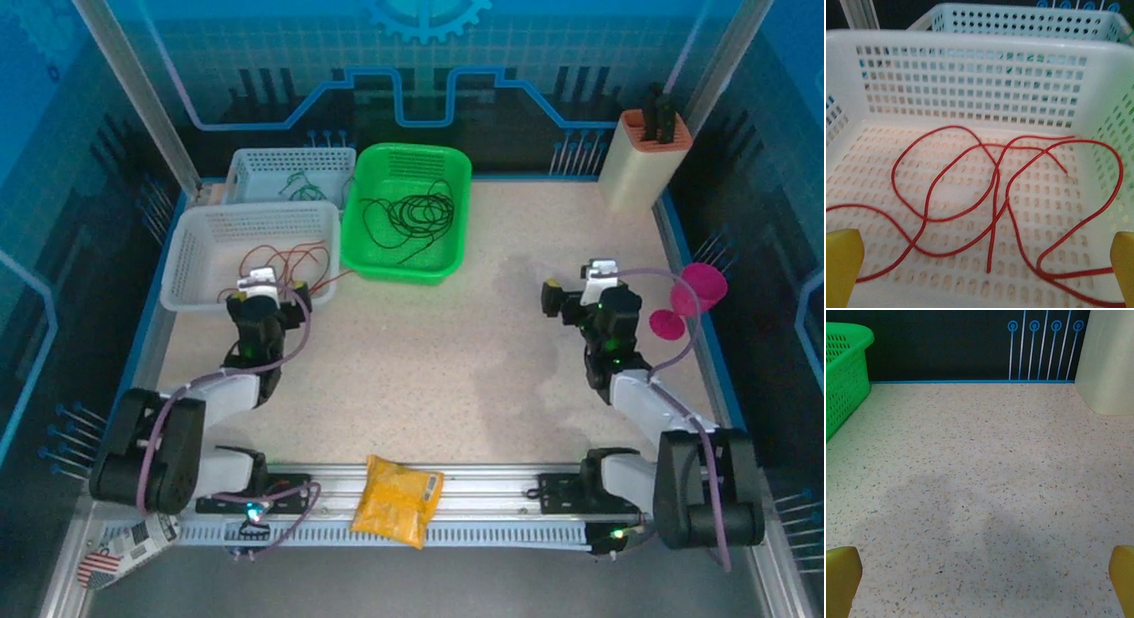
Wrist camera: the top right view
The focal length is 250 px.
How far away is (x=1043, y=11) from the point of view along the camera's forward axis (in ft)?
1.330

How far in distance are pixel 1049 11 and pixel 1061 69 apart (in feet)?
0.678

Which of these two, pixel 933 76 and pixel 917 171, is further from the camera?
pixel 933 76

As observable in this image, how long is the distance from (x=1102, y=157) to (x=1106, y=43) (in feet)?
0.367

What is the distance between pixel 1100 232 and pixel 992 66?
0.193 m

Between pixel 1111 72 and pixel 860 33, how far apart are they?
0.869 feet

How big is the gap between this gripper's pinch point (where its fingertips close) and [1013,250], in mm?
117

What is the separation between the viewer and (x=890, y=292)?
0.180 meters

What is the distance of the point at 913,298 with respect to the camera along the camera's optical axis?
0.178 metres

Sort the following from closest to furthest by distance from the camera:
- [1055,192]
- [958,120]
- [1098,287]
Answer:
[1098,287] < [1055,192] < [958,120]

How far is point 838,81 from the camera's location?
0.935 ft

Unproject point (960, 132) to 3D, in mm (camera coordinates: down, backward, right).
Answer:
(-26, -301, -23)

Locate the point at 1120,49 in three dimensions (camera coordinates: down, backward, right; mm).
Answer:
(-100, -236, 134)

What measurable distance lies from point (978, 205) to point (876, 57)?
0.655 feet

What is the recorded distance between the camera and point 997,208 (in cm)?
22.6

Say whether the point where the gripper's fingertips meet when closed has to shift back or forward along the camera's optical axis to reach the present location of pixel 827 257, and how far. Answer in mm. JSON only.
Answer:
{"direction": "back", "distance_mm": 17}

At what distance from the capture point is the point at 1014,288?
0.180m

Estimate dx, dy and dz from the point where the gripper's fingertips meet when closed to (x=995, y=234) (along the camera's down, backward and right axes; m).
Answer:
(0.033, -0.115, 0.011)

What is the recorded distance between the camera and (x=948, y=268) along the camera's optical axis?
190 millimetres

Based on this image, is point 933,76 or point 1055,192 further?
point 933,76

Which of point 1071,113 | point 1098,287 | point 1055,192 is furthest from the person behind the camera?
point 1071,113

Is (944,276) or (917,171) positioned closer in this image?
(944,276)

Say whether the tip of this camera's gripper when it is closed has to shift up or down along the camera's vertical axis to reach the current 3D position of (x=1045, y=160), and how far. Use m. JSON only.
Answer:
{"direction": "up", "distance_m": 0.027}

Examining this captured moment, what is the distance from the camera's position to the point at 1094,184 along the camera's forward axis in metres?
0.232

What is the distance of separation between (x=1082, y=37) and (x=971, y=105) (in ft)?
0.852

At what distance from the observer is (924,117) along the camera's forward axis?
0.309 metres

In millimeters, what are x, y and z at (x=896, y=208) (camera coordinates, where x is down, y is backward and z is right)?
(50, -229, -77)
